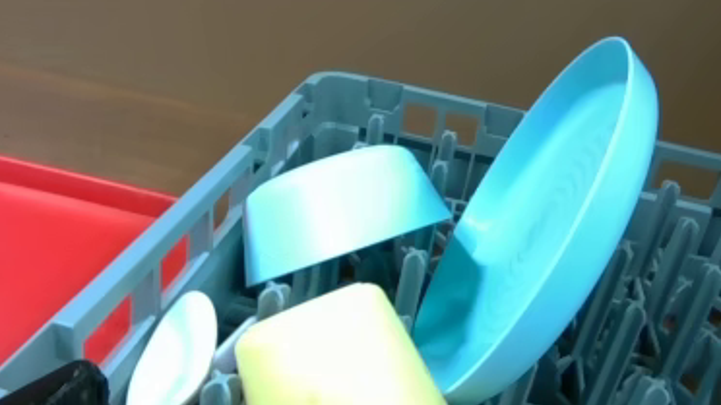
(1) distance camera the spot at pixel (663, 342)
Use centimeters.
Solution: about 38.6 cm
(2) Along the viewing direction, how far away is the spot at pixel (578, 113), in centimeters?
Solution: about 31.9 cm
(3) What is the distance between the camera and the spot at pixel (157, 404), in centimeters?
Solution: about 24.5 cm
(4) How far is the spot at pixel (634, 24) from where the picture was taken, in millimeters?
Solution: about 530 mm
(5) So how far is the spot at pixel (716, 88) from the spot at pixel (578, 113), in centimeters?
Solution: about 31.0 cm
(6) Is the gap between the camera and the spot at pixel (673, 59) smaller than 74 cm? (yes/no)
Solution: yes
